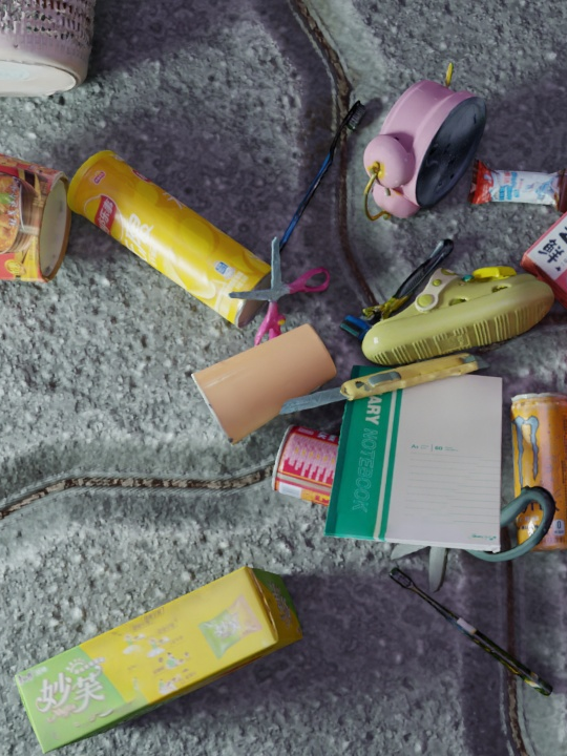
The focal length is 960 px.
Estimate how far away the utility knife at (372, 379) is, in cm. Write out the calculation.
Edges: (281, 407), (483, 359)
True size parallel to the image plane ≈ 19.9 cm
Size in the image = √((483 − 281)² + (407 − 359)²) = 208 px
Distance = focal length × true size ÷ size in the image = 960 × 19.9 ÷ 208 = 91.8 cm
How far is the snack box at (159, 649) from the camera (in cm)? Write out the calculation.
Edges: (28, 717), (289, 594)
True size parallel to the image plane ≈ 25.0 cm
Size in the image = √((289 − 28)² + (717 − 594)²) = 289 px
Distance = focal length × true size ÷ size in the image = 960 × 25.0 ÷ 289 = 83.0 cm
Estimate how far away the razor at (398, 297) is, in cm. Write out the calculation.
Edges: (344, 331), (454, 246)
True size parallel to the image plane ≈ 13.9 cm
Size in the image = √((454 − 344)² + (331 − 246)²) = 139 px
Distance = focal length × true size ÷ size in the image = 960 × 13.9 ÷ 139 = 96.0 cm
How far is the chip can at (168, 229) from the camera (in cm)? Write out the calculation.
Edges: (76, 170), (262, 303)
True size parallel to the image plane ≈ 22.5 cm
Size in the image = √((262 − 76)² + (303 − 170)²) = 229 px
Distance = focal length × true size ÷ size in the image = 960 × 22.5 ÷ 229 = 94.3 cm
